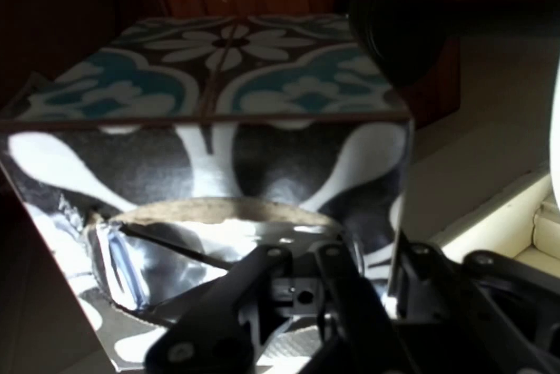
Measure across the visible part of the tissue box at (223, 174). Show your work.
Real size ≈ 12.1 cm
Opposite edges: (60, 267), (386, 82)
Size in the image = √((386 − 60)² + (267 − 82)²) = 375 px
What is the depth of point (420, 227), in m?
0.39
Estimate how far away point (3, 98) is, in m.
0.73
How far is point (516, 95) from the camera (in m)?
0.62
